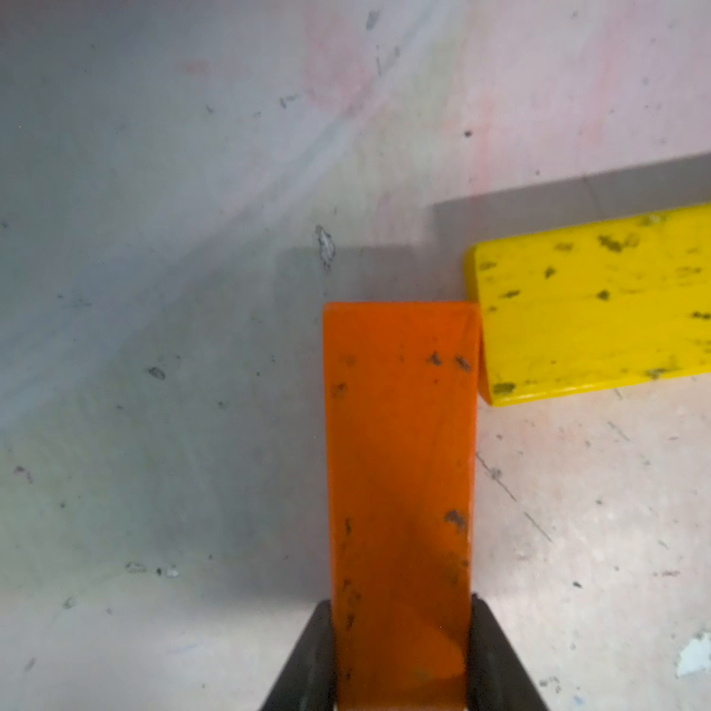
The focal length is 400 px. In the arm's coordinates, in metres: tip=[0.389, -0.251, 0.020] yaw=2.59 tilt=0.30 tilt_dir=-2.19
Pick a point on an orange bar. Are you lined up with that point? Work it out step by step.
Orange bar: pixel (391, 529)
Where the gripper would land: (401, 604)
Offset right in the picture ≈ -0.002 m
Offset up in the picture ≈ 0.027 m
Picture right, in the arm's axes = (cos(yaw), sin(yaw)) = (cos(2.59), sin(2.59)) = (-0.852, 0.524)
Picture up, in the arm's axes = (-sin(yaw), cos(yaw)) = (-0.524, -0.852)
Move = offset right × picture right + offset up × picture up = -0.002 × (-0.852, 0.524) + 0.027 × (-0.524, -0.852) = (-0.012, -0.024) m
Target = tip + move = (0.389, -0.251) + (-0.012, -0.024) = (0.377, -0.275) m
Distance to move = √((-0.012)² + (-0.024)²) = 0.027 m
Lined up (within 0.02 m)? 0.027 ≥ 0.02, so no
